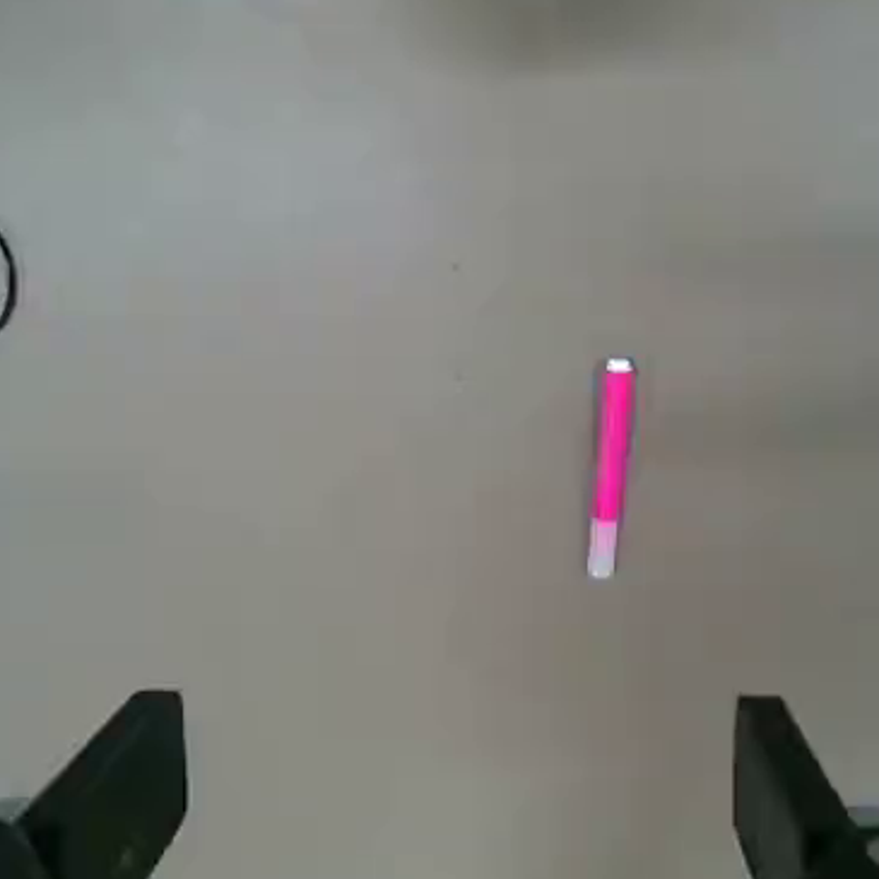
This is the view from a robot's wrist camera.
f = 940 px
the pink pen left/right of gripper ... Right
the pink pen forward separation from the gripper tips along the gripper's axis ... 0.394 meters
